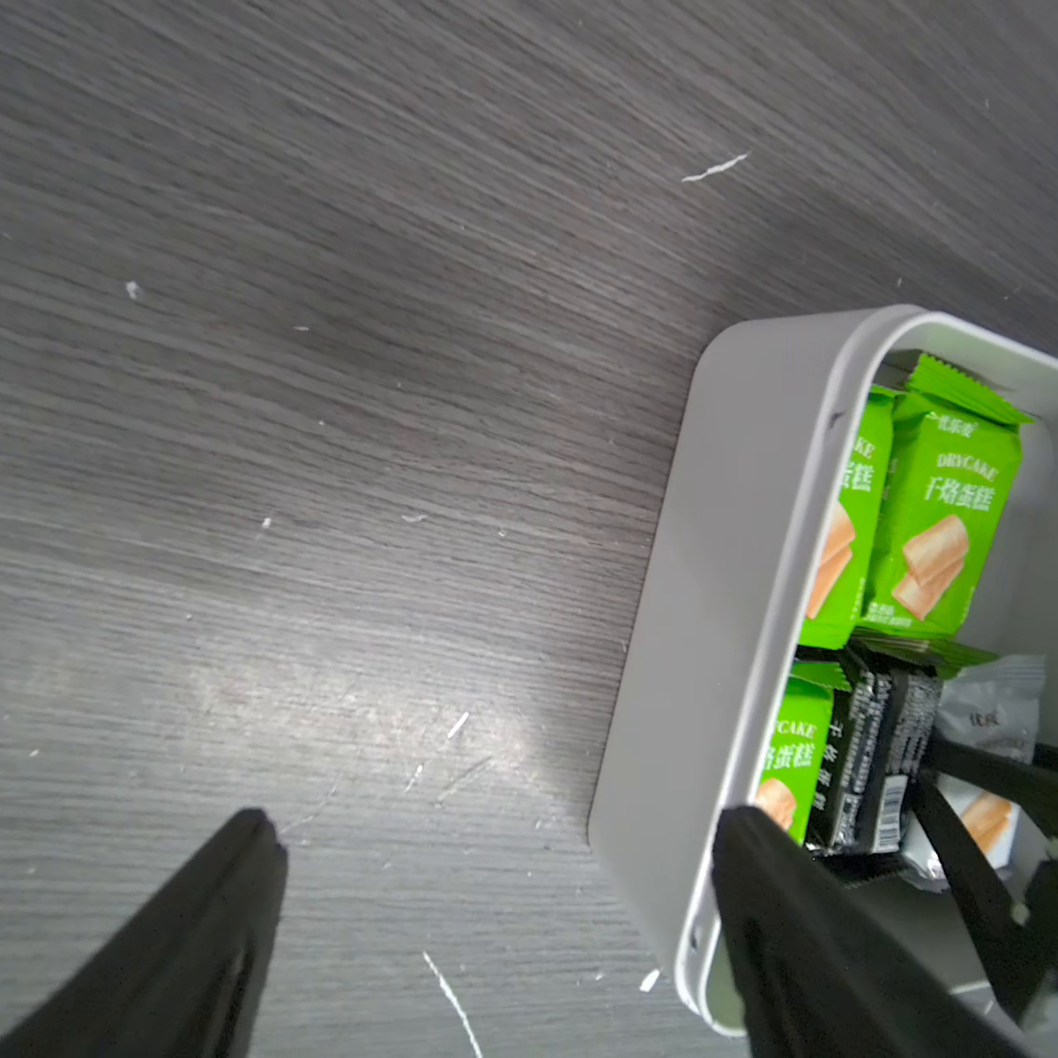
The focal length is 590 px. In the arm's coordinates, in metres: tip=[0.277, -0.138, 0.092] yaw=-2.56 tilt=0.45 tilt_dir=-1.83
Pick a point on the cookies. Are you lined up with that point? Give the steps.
Cookies: pixel (942, 524)
Going straight down, the gripper lands at: (383, 655)
Error right in the picture ≈ 0.170 m
Error up in the picture ≈ 0.031 m
Picture right, in the arm's axes = (cos(yaw), sin(yaw)) = (cos(-2.56), sin(-2.56)) = (-0.836, -0.549)
Picture up, in the arm's axes = (-sin(yaw), cos(yaw)) = (0.549, -0.836)
Move = error right × picture right + error up × picture up = 0.170 × (-0.836, -0.549) + 0.031 × (0.549, -0.836) = (-0.125, -0.119) m
Goal = tip + move = (0.277, -0.138) + (-0.125, -0.119) = (0.152, -0.257) m
Length of the move = √((-0.125)² + (-0.119)²) = 0.173 m
Lined up (within 0.02 m)? 0.173 ≥ 0.02, so no
